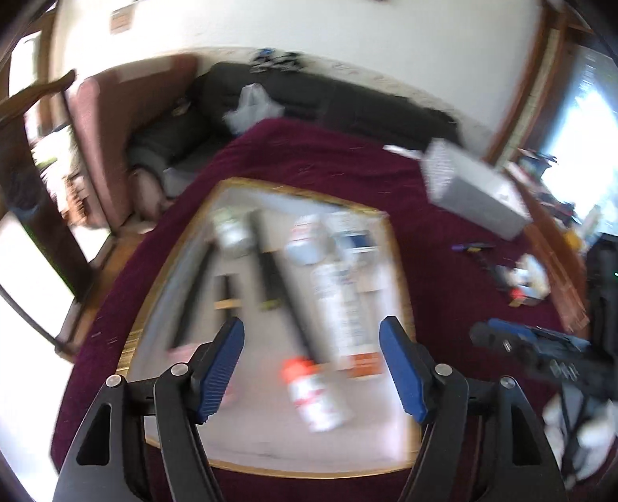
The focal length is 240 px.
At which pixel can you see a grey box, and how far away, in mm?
[475, 193], 448 mm

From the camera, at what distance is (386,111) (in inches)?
50.48

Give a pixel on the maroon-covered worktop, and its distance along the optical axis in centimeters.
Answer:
(308,157), 49.4 centimeters

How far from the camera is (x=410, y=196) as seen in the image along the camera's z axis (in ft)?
1.63

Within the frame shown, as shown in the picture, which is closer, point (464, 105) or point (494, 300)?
point (494, 300)

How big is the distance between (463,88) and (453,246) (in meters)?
1.69

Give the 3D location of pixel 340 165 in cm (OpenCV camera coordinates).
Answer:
(6.9, -18.7, 50.6)

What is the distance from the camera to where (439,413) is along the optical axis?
51 mm

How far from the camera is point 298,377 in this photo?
0.18 meters

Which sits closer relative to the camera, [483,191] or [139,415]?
[139,415]

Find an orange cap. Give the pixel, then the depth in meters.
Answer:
(298, 369), 0.183 meters

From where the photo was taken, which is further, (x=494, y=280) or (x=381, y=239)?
(x=494, y=280)

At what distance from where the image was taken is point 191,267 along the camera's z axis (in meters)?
0.23

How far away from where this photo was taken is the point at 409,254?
1.170 feet

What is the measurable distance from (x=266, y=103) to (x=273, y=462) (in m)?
1.33

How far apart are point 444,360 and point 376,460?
0.15 m

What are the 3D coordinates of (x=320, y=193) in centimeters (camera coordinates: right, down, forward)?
(2.0, -9.9, 41.1)

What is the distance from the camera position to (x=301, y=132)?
59.5 centimetres

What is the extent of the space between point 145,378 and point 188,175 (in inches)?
42.23

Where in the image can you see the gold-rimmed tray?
(404, 308)

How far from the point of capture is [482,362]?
0.798 ft
